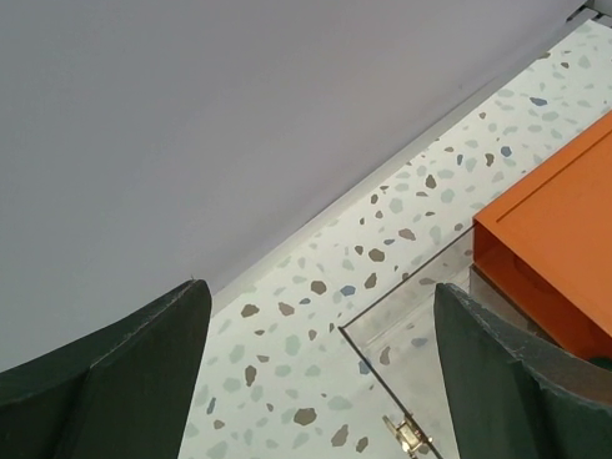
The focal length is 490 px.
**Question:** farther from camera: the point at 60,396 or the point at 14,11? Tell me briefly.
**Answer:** Looks like the point at 14,11.

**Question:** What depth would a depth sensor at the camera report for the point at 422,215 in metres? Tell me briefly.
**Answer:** Roughly 0.534 metres from the viewpoint.

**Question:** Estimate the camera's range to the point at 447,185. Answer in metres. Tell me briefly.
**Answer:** It's roughly 0.545 metres from the lens.

